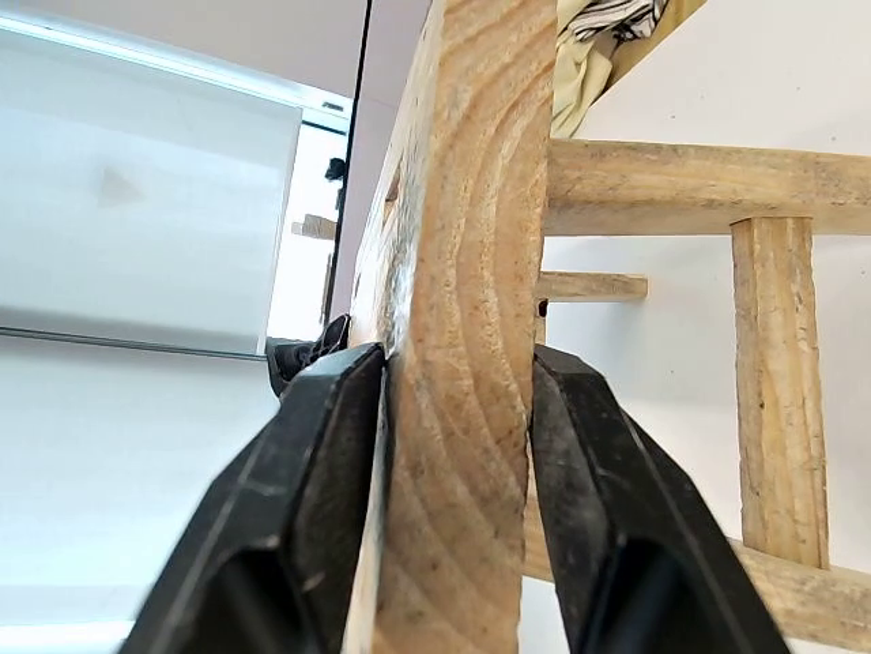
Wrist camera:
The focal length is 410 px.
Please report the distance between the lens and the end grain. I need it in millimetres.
Roughly 81 mm.
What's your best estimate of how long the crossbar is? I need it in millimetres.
My estimate is 90 mm.
